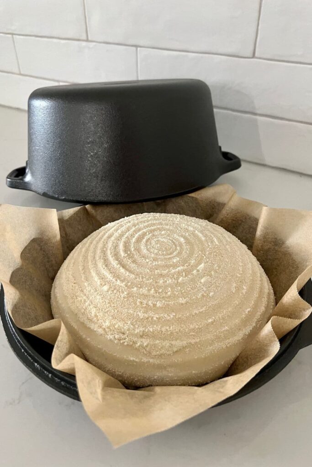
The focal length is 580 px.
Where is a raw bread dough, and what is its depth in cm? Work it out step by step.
Location: (161, 299)
Opposite edges: (51, 295), (274, 303)
Apparent size = √((274 − 51)² + (303 − 295)²) = 223 px
Actual size ≈ 22.3 cm
Distance = focal length × actual size ÷ apparent size = 580 × 22.3 ÷ 223 = 58.0 cm
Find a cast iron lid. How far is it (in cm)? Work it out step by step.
Location: (120, 141)
Opposite edges: (29, 148), (216, 135)
Apparent size = √((216 − 29)² + (148 − 135)²) = 187 px
Actual size ≈ 23.0 cm
Distance = focal length × actual size ÷ apparent size = 580 × 23.0 ÷ 187 = 71.3 cm
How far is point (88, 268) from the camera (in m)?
0.610
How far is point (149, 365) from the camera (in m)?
0.559
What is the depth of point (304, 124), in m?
0.837
